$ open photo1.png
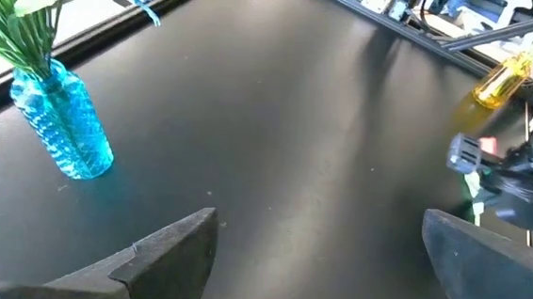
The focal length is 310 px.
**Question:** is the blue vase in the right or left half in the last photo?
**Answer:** left

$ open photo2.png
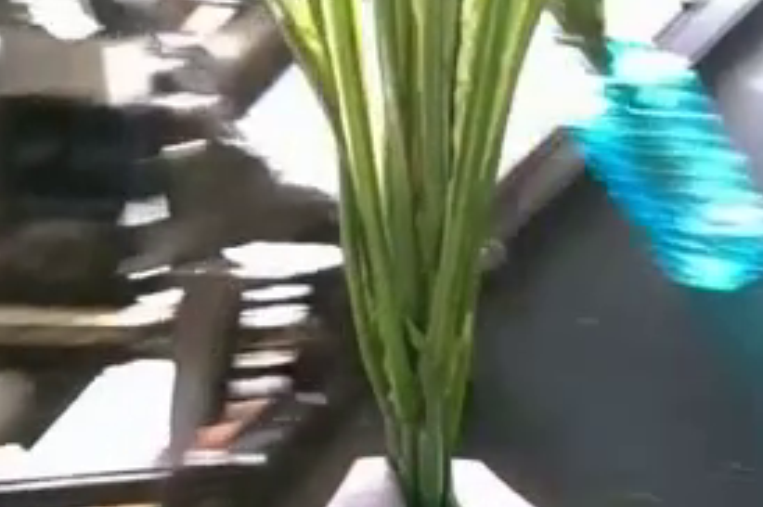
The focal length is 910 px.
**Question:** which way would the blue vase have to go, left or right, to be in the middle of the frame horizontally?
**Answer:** left

